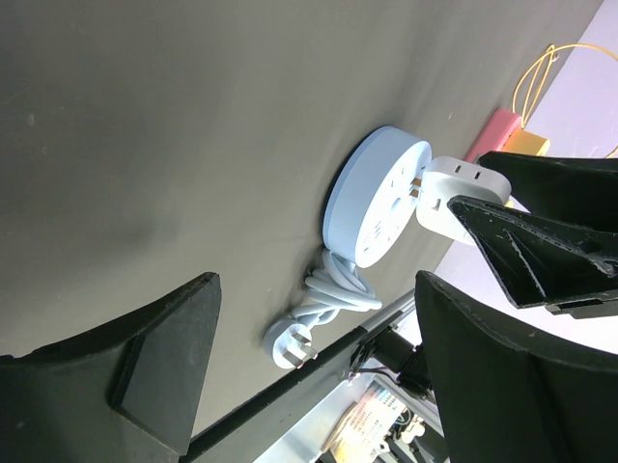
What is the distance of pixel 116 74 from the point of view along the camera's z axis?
105 millimetres

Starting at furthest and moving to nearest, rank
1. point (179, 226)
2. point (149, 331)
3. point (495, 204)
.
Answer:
point (495, 204) > point (179, 226) > point (149, 331)

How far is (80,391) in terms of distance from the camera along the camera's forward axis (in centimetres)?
6.2

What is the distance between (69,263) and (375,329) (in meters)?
0.580

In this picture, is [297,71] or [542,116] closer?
[297,71]

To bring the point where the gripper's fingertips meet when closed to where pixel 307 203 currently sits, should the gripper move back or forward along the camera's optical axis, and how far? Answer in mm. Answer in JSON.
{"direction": "forward", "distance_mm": 82}

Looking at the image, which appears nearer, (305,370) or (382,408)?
(305,370)

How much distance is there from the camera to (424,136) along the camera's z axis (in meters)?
0.329

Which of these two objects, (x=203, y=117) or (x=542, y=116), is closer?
(x=203, y=117)

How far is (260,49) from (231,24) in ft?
0.055

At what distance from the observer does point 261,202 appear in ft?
0.633

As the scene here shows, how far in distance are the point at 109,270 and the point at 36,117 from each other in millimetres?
63

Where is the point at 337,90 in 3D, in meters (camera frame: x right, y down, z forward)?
(0.012, -0.072, 0.191)

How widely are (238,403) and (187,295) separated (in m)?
0.257

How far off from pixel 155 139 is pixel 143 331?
68 millimetres

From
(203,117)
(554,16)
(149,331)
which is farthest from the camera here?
(554,16)

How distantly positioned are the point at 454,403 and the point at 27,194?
133mm

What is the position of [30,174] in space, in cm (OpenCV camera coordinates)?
(-7.7, -1.6, 10.2)

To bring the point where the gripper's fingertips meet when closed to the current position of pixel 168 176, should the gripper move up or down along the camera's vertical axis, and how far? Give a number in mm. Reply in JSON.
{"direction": "up", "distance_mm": 40}

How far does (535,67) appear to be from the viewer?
53.3 cm

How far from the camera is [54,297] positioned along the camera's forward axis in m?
0.129

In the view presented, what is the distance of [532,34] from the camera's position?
0.429m

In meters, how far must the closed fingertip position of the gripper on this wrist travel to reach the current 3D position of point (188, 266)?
0.065

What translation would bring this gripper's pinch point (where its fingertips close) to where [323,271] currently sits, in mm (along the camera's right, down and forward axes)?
(6, 11, 138)

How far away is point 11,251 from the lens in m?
0.109

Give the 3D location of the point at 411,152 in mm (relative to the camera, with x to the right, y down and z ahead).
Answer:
(62, -51, 240)

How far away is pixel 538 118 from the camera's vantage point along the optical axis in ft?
2.611
